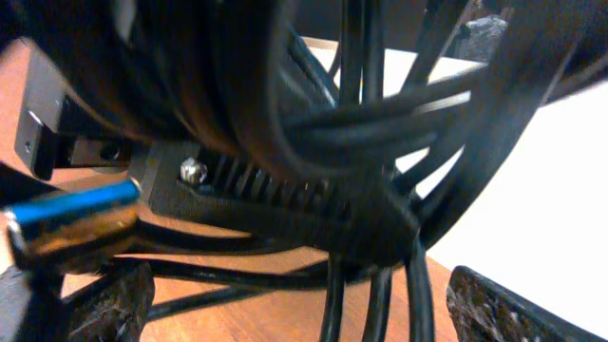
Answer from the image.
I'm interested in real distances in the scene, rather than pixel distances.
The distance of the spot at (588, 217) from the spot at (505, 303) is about 51.5 centimeters.
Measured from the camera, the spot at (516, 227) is 51.2 centimeters away.
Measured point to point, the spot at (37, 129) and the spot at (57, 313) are 4.7 centimeters apart.
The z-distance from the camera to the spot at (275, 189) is 8.7 centimeters.
